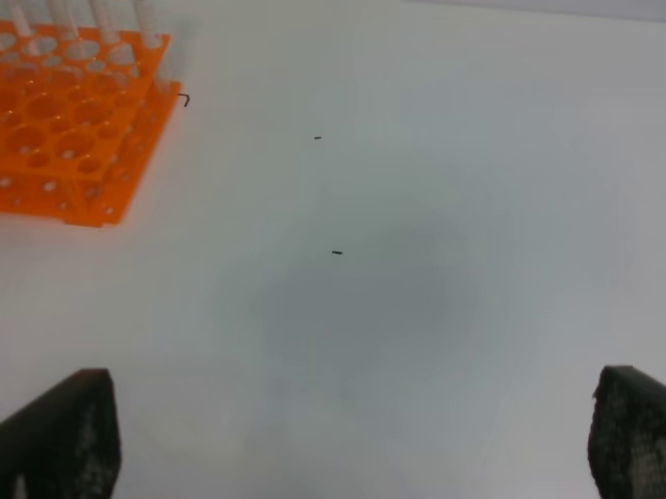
Let me check the distance from the rack seen at (63, 136) to the surface at (114, 29). Give it in centimetres. Just the number.
10.1
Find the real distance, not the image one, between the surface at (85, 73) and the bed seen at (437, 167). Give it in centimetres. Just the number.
not in frame
What distance is there between the surface at (50, 83) and the surface at (11, 25), in centimetres? Just the number.
5.5
